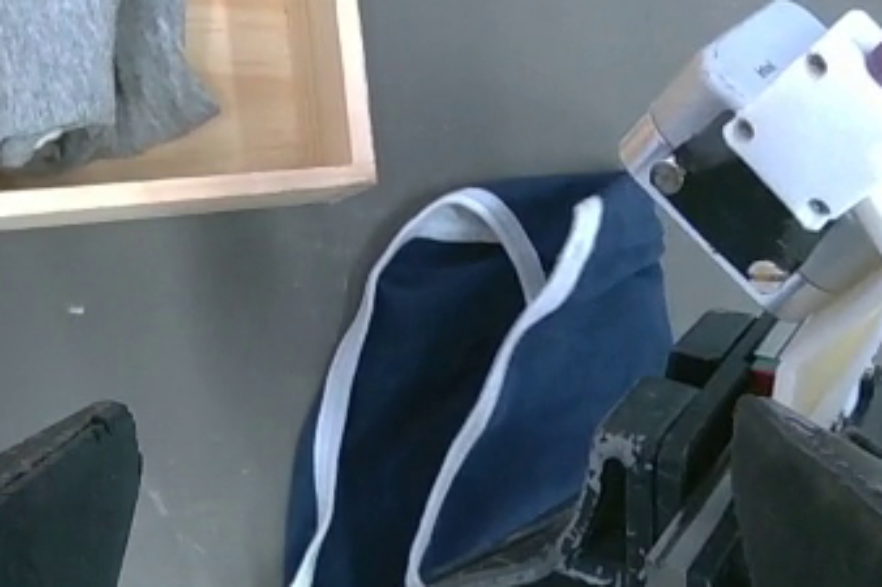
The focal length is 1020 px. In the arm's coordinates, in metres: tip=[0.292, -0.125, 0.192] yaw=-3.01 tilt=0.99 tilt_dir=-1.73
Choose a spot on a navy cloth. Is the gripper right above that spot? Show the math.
Navy cloth: at (442, 442)
Going straight down, the gripper lands at: (207, 388)
Offset right in the picture ~ 0.075 m
Offset up in the picture ~ -0.018 m
Picture right, in the arm's axes = (cos(yaw), sin(yaw)) = (cos(-3.01), sin(-3.01)) = (-0.991, -0.131)
Picture up, in the arm's axes = (-sin(yaw), cos(yaw)) = (0.131, -0.991)
Move = offset right * picture right + offset up * picture up = 0.075 * (-0.991, -0.131) + (-0.018) * (0.131, -0.991) = (-0.077, 0.008) m
New position = tip + move = (0.292, -0.125) + (-0.077, 0.008) = (0.215, -0.117) m
Length of the move = sqrt((-0.077)**2 + 0.008**2) = 0.077 m
Lined up (within 0.02 m)? 0.077 >= 0.02, so no
